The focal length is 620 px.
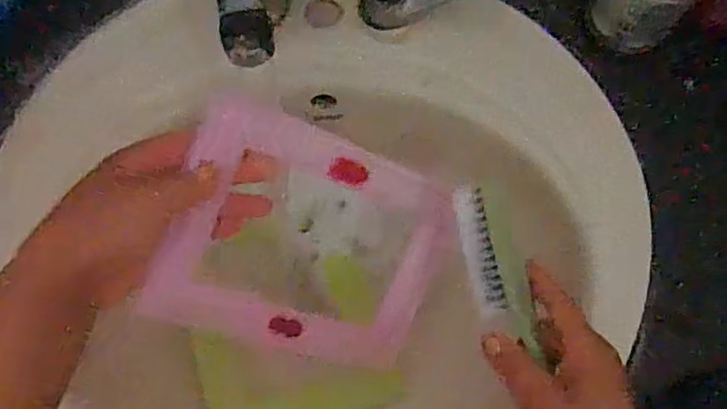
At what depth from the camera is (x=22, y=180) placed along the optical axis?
485mm

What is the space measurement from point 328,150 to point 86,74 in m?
0.207

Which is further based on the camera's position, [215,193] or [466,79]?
[466,79]

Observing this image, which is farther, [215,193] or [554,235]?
[554,235]

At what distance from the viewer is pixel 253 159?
16.68 inches

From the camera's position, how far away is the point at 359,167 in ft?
1.456

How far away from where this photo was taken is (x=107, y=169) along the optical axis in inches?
14.66

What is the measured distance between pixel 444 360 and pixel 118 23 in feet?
1.212

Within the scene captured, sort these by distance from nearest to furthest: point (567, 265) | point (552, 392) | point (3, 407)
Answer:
point (3, 407) < point (552, 392) < point (567, 265)

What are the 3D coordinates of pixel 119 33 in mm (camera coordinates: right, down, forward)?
(-191, -134, 502)

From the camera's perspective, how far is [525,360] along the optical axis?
1.285ft

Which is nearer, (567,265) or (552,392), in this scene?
(552,392)

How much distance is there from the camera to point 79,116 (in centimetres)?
49.3

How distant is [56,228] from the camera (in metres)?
0.349

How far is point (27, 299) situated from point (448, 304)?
0.287 meters

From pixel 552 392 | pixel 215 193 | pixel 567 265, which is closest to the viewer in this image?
pixel 552 392

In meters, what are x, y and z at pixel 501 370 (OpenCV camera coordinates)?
(0.090, 0.108, 0.396)

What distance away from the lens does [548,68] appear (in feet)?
1.628

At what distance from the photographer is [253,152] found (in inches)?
16.61

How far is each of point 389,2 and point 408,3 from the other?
15 millimetres

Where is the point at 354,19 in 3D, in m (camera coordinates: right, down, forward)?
(-0.006, -0.145, 0.492)

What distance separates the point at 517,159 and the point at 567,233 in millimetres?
69
